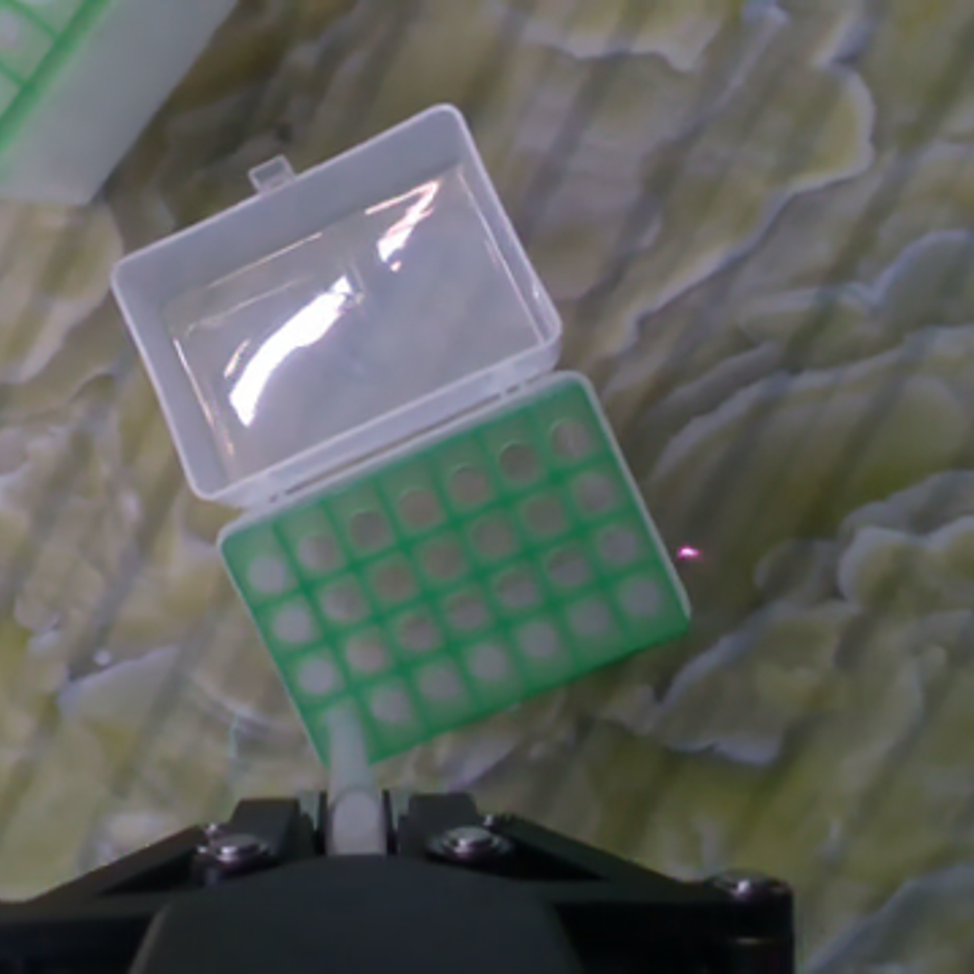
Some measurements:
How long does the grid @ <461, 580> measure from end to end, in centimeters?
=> approximately 12.1 centimeters
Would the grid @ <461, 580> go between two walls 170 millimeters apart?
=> yes
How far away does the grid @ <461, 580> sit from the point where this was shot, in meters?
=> approximately 0.370 meters
